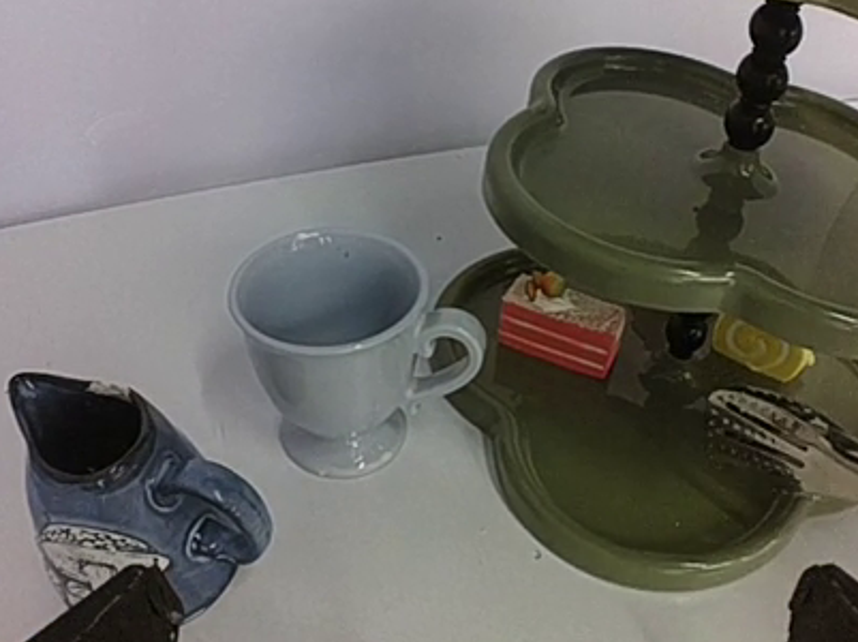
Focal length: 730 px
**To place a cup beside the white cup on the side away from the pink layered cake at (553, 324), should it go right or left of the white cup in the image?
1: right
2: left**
2: left

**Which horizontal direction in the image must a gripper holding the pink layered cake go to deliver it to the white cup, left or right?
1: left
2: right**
1: left

